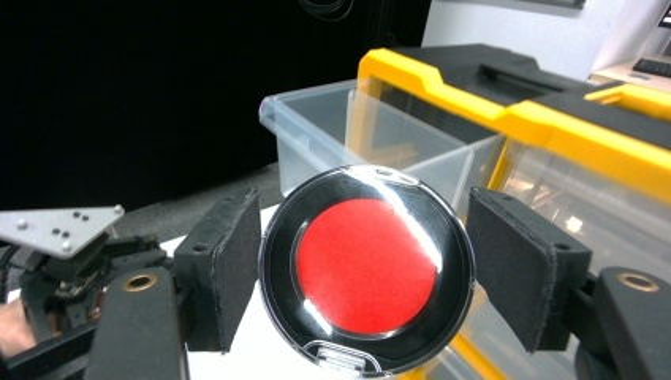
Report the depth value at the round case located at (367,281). About 8.7 cm
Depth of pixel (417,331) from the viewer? About 8.4 cm
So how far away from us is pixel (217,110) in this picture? About 133.3 cm
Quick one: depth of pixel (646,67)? About 118.2 cm
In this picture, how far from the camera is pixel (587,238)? About 18.7 cm
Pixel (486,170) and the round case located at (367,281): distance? About 15.8 cm
